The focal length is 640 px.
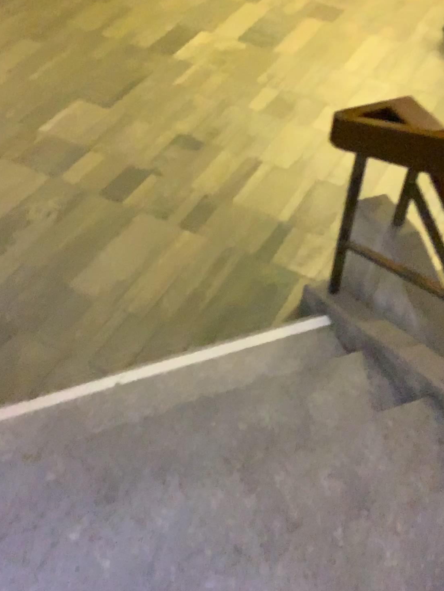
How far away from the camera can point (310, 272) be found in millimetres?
3064

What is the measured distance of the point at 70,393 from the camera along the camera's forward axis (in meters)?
2.43

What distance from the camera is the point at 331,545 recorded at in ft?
5.29

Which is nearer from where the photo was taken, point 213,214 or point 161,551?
point 161,551

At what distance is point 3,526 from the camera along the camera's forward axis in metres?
1.83

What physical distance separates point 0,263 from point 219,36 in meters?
2.62

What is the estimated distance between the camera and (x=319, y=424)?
2112 mm

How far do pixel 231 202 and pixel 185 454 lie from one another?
65.3 inches

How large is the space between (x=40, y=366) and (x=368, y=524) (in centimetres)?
151

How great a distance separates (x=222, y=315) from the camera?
112 inches

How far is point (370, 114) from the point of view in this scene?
2.21 meters

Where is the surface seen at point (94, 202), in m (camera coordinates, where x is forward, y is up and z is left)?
(3.35, 0.49, 0.67)

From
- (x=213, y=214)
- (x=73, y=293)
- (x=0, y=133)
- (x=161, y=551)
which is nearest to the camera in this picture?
(x=161, y=551)

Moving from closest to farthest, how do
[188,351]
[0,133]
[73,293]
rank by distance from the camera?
[188,351] < [73,293] < [0,133]

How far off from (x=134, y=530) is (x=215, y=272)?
4.87 ft

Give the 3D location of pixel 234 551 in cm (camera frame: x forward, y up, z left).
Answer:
(169, -65, -3)

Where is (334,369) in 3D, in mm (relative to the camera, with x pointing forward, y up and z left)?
(2414, -273, -417)

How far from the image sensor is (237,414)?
7.15ft

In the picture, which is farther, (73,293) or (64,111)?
(64,111)

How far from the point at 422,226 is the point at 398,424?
71cm

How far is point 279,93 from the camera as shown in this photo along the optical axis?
4135 mm

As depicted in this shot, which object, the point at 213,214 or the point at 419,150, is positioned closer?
the point at 419,150

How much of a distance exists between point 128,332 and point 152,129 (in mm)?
1560
